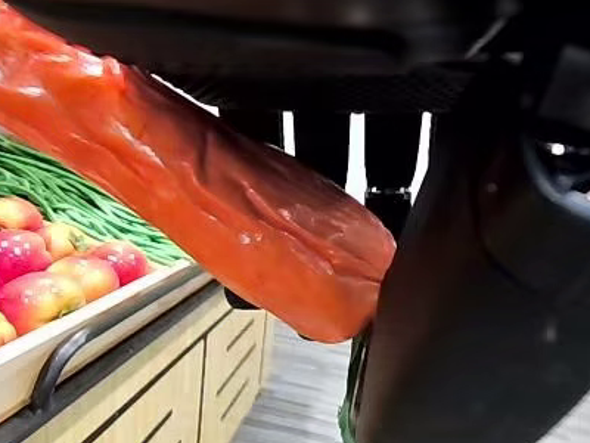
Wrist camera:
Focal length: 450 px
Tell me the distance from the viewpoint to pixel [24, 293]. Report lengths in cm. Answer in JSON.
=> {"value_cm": 46}
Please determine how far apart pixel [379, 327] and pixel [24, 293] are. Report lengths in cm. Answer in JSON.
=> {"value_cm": 47}
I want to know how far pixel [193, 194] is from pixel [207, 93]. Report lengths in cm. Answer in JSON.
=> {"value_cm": 2}
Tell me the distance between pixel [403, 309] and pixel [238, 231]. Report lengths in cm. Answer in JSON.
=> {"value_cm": 3}
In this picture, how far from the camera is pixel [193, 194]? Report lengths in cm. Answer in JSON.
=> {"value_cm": 8}
